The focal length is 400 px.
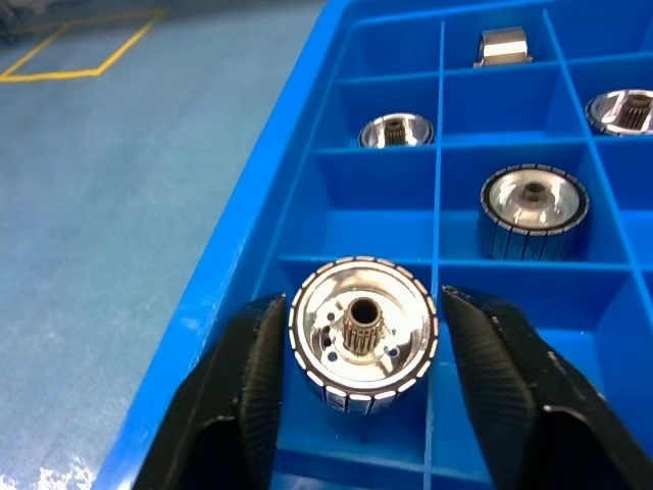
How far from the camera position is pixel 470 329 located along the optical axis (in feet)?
0.299

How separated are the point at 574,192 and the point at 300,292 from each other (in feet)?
0.382

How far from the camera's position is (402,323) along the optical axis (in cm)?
12.1

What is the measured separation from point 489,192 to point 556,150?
0.115ft

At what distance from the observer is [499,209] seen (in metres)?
0.163

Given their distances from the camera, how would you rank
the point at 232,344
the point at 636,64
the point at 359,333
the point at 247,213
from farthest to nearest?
the point at 636,64
the point at 247,213
the point at 359,333
the point at 232,344

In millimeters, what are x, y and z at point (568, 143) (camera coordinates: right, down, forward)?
(101, -44, 167)

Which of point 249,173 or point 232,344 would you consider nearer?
point 232,344

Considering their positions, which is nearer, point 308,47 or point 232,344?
point 232,344

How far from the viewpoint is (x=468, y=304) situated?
96 millimetres

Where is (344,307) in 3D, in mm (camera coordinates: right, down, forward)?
(5, 19, 127)

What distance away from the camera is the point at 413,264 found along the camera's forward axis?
15.3 centimetres

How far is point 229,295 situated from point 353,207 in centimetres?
11.0

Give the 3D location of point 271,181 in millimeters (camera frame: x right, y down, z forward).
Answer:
(-20, -25, 149)

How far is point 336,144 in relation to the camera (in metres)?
0.223

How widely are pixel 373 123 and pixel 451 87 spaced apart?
4.7 cm

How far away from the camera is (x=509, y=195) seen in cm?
16.6

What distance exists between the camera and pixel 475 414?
0.086 m

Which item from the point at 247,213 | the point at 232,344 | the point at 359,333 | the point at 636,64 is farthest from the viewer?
the point at 636,64

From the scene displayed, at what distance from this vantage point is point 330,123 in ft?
0.704

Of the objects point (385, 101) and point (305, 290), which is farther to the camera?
point (385, 101)

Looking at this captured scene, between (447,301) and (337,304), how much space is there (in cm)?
3.5

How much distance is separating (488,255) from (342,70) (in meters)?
0.135
